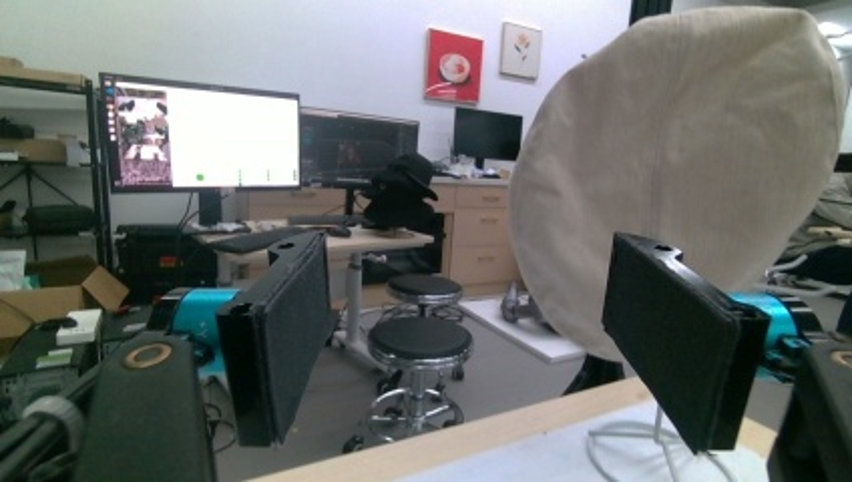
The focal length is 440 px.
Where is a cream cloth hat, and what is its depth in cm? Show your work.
Position in the image: (694, 159)
Endpoints: (587, 59), (746, 286)
Size in pixels = sqrt((746 - 587)**2 + (286 - 59)**2) = 277 px
Physical size ~ 19.2 cm
Distance from the camera = focal length * physical size / size in pixels = 440 * 19.2 / 277 = 30.5 cm
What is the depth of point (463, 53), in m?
3.362
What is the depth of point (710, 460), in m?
0.454
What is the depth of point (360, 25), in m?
2.967
